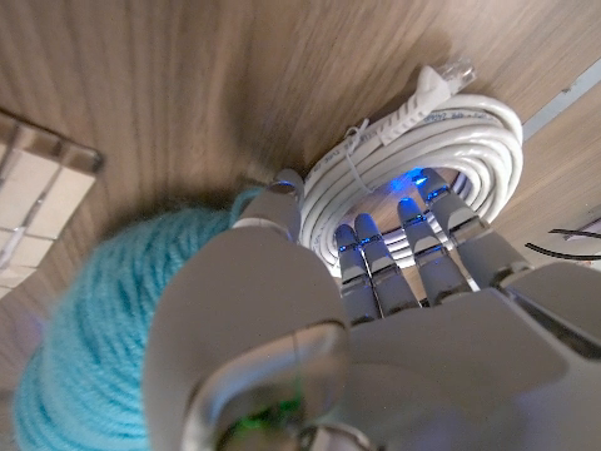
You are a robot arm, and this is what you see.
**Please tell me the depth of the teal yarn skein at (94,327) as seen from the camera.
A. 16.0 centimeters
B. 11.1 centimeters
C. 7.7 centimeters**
B.

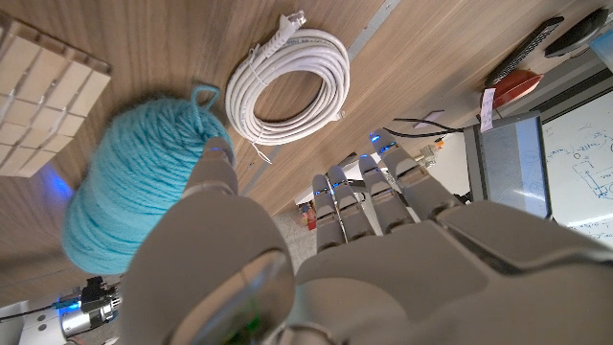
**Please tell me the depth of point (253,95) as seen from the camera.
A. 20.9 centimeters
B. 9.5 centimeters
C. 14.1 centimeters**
A.

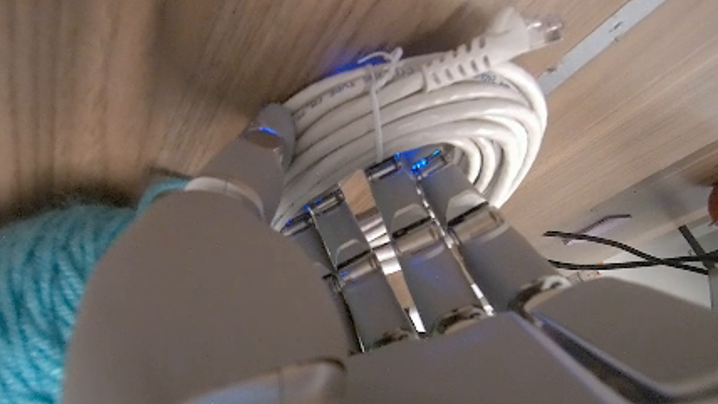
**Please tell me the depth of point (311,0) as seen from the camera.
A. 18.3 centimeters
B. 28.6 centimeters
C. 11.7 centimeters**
C.

